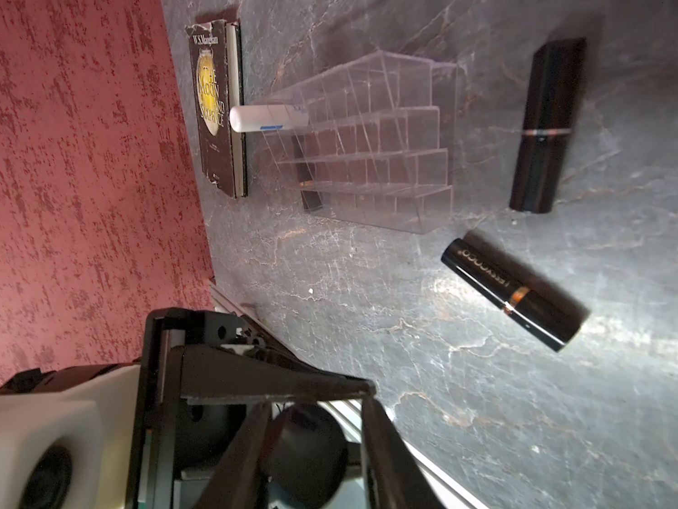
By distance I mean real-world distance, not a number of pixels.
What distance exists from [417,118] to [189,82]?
499 millimetres

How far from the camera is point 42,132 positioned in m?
0.502

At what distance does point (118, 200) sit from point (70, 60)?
0.247 meters

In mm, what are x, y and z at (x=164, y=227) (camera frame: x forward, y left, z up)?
(669, 403, 58)

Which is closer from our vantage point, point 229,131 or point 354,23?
point 354,23

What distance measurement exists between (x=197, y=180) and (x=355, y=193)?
48.5 centimetres

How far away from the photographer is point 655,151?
14.7 cm

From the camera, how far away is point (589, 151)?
6.43 inches

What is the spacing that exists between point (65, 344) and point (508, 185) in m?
0.795

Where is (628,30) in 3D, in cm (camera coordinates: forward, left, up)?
(14.2, -12.6, 9.1)

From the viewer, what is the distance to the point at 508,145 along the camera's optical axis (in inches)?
7.42

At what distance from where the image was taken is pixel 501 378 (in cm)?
23.2

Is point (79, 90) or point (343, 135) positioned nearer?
point (343, 135)

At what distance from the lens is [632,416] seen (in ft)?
0.595

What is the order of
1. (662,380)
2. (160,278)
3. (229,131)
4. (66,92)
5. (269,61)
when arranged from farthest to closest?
1. (160,278)
2. (66,92)
3. (229,131)
4. (269,61)
5. (662,380)

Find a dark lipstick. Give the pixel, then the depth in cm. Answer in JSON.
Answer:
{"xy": [507, 290], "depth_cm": 19.4}

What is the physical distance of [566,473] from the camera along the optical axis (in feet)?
0.710

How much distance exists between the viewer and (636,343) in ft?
0.562
